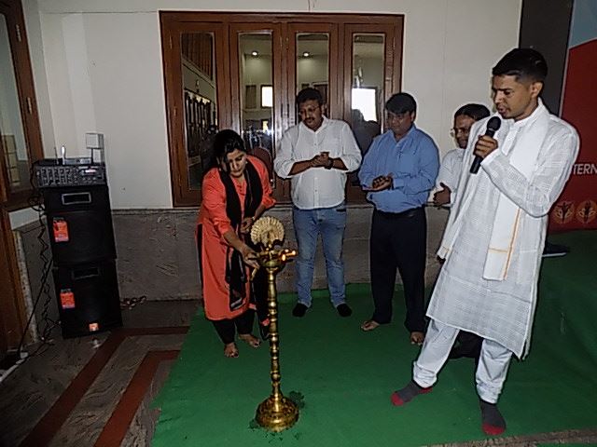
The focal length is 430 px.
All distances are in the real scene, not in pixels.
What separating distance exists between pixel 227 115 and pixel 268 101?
1.18 ft

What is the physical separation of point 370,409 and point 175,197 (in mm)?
2347

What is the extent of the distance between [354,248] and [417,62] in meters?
1.66

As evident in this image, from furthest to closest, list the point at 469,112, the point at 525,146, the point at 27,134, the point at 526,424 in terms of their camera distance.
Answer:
the point at 27,134
the point at 469,112
the point at 526,424
the point at 525,146

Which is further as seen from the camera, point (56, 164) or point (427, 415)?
point (56, 164)

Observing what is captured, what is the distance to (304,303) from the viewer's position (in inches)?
128

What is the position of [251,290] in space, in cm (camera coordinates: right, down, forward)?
(-29, 41, 262)

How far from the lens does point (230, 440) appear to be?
76.7 inches

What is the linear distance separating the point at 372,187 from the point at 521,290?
1081mm

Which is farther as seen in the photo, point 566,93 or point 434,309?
point 566,93

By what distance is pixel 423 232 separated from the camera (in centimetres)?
264

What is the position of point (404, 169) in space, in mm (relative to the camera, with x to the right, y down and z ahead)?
(639, -324, 2582)

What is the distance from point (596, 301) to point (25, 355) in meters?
3.50

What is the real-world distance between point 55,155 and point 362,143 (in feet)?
8.34

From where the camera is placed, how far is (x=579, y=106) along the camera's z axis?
3.38 m

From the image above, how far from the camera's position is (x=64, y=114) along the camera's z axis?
3439mm

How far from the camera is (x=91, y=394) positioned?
239 cm

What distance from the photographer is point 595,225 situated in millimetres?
3559

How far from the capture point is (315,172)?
3.00 metres

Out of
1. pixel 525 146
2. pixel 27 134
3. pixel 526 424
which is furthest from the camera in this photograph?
pixel 27 134

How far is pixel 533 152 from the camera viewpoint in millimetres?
1648

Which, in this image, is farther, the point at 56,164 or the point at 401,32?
the point at 401,32

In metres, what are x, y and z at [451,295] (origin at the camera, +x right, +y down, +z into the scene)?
(0.67, 0.32, 1.88)
